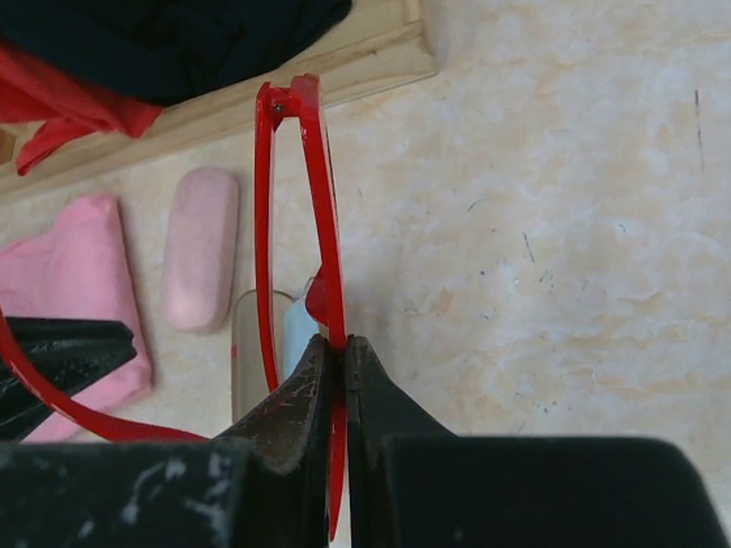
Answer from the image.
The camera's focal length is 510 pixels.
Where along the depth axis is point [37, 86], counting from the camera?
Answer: About 0.402 m
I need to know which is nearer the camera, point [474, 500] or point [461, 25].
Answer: Point [474, 500]
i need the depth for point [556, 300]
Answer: About 0.368 m
